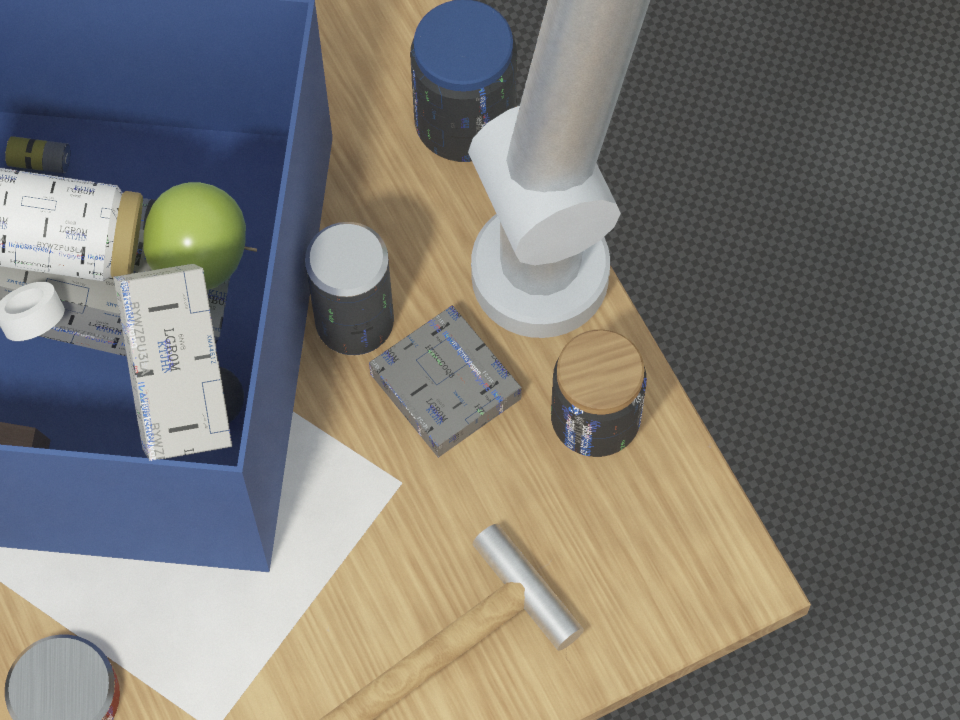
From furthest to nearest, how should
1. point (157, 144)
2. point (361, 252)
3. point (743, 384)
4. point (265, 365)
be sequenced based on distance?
1. point (743, 384)
2. point (157, 144)
3. point (361, 252)
4. point (265, 365)

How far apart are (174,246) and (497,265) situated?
303mm

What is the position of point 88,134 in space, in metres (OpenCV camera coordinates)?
(-0.341, -0.196, 2.012)

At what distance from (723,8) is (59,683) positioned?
139.5 cm

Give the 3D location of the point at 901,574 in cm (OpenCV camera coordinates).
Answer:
(46.1, 23.5, 252.8)

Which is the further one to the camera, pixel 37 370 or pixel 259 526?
pixel 37 370

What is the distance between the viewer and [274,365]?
5.804ft

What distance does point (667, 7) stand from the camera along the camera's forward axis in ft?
9.277

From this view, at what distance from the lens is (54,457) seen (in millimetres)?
1660

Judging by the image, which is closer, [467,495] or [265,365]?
[265,365]

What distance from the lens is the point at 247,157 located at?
2001 millimetres

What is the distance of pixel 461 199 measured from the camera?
1988 millimetres

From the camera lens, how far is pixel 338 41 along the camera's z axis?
80.84 inches

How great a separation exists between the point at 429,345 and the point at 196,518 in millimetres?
266

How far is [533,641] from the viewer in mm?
1826

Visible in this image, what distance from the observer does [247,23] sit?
1847 millimetres

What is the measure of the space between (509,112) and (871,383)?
0.966 m
